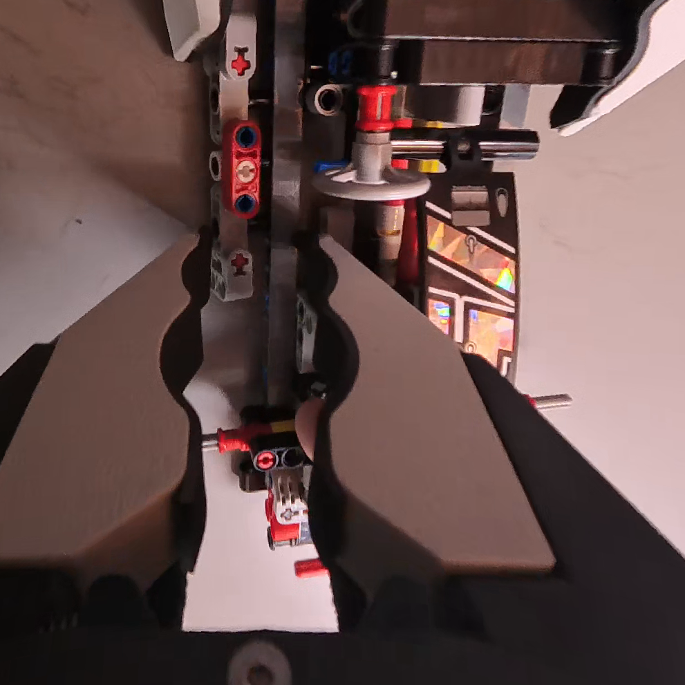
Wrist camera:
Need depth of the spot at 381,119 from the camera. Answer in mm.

~108 millimeters

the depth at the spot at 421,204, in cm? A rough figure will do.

~13 centimeters

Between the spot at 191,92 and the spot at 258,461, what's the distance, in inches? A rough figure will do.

~4 inches

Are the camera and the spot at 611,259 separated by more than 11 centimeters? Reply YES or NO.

YES

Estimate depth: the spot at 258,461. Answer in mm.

~162 millimeters

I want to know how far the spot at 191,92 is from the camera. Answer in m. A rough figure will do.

~0.13 meters

